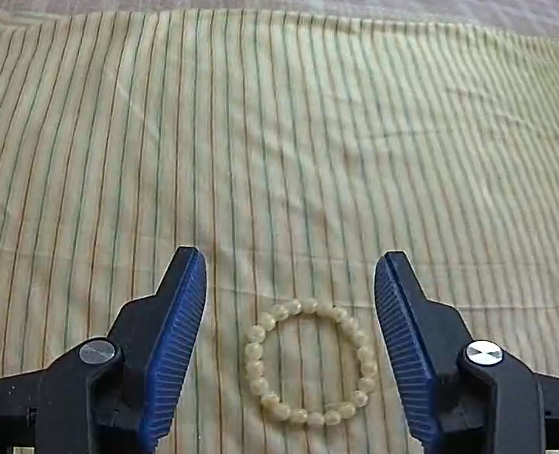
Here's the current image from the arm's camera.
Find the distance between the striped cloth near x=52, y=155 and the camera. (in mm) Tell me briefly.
Depth: 218 millimetres.
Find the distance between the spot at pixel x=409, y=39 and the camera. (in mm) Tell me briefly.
Depth: 320 millimetres.
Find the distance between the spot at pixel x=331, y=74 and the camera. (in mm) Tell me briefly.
Depth: 286 millimetres.
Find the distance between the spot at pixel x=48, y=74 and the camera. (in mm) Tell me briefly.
Depth: 236 millimetres.
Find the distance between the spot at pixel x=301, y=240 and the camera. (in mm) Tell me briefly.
Depth: 232 millimetres.
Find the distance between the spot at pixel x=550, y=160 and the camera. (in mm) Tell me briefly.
Depth: 300 millimetres.
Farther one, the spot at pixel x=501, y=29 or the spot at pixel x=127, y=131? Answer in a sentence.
My answer is the spot at pixel x=501, y=29.
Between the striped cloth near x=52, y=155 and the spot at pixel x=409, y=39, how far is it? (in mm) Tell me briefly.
approx 255 millimetres
